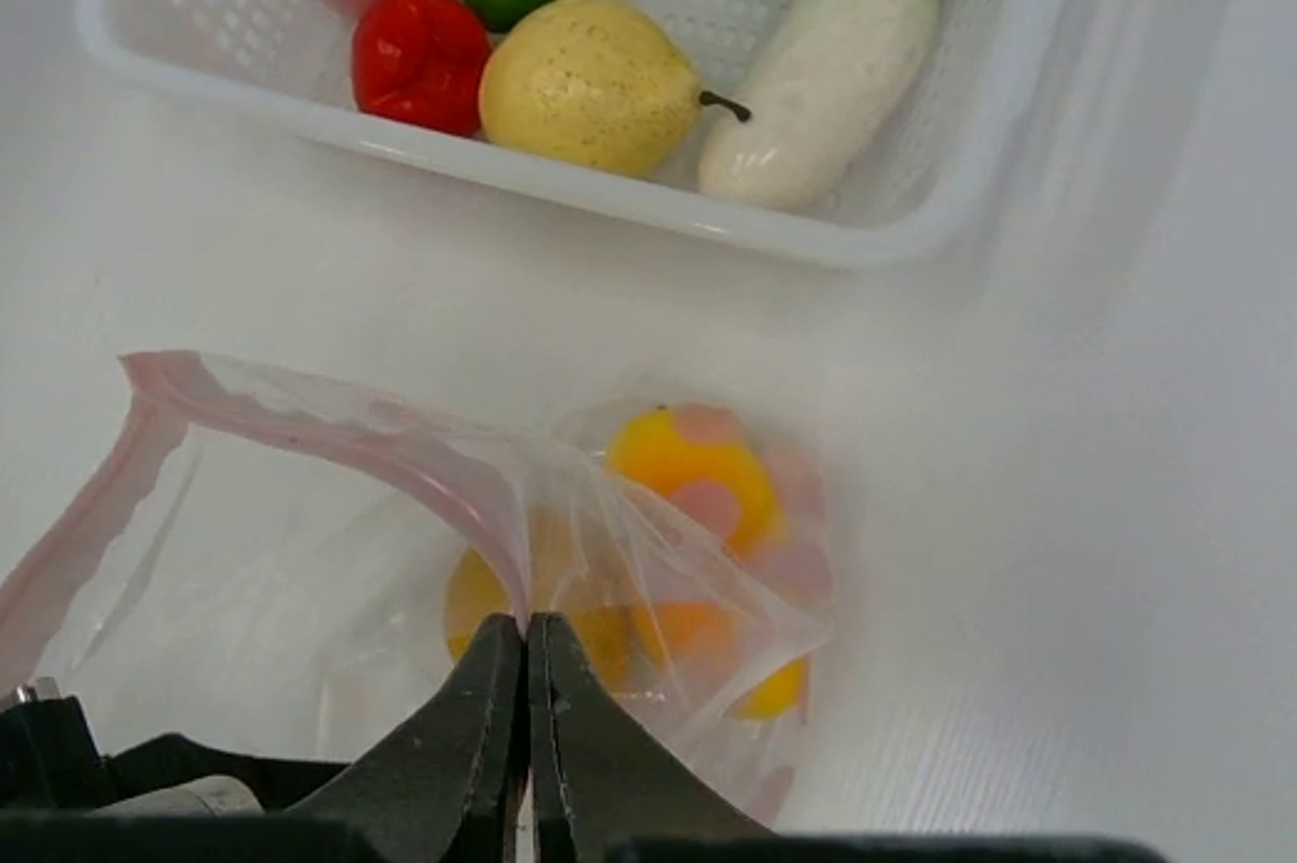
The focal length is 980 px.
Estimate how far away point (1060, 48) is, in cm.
40.2
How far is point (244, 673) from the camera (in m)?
0.429
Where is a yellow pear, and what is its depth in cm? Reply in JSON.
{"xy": [588, 83], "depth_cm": 35.7}
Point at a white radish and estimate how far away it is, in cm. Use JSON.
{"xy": [824, 58], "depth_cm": 36.1}
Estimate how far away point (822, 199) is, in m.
0.391
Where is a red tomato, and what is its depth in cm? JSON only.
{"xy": [420, 58], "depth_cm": 39.0}
